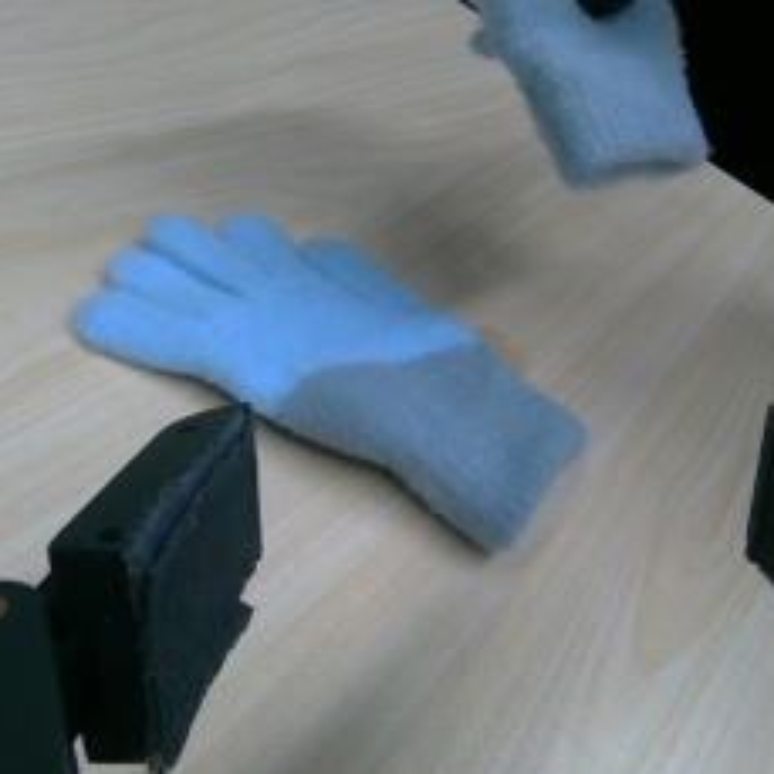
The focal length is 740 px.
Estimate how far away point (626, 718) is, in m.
0.16
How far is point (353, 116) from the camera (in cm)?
31.6
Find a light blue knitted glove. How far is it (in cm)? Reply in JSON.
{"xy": [265, 316], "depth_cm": 19.7}
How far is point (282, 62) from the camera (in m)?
0.33
